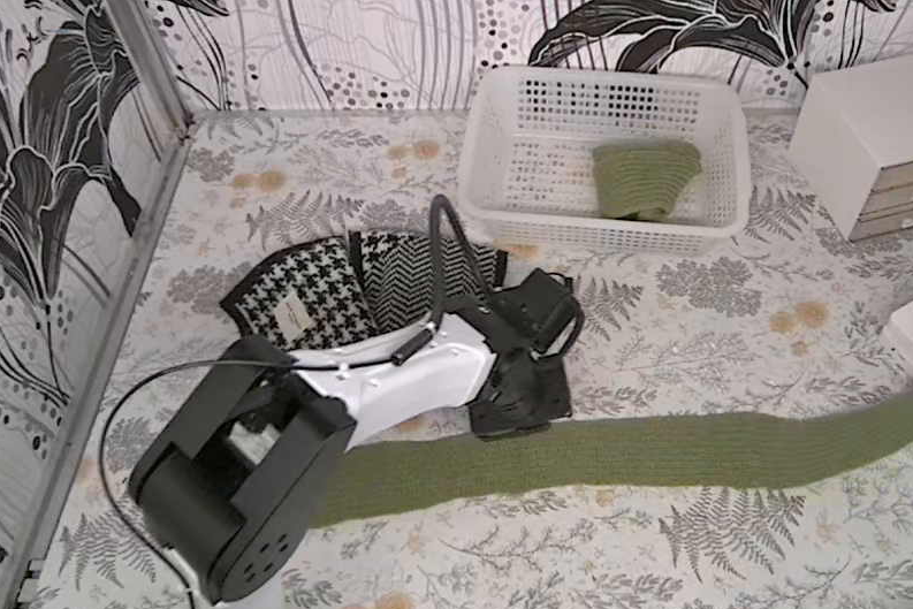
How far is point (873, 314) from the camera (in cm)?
101.5
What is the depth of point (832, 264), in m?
1.072
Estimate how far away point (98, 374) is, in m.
1.027
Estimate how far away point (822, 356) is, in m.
0.982
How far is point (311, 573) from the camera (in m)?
0.834
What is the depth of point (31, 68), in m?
0.925
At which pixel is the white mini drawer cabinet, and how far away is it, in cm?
(883, 144), 101.0 cm
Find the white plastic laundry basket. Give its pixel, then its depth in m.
(552, 157), 1.178 m
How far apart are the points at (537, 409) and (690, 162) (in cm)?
41.6
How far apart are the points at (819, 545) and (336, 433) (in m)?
0.580
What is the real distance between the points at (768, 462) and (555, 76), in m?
0.612
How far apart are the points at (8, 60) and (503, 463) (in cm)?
66.9
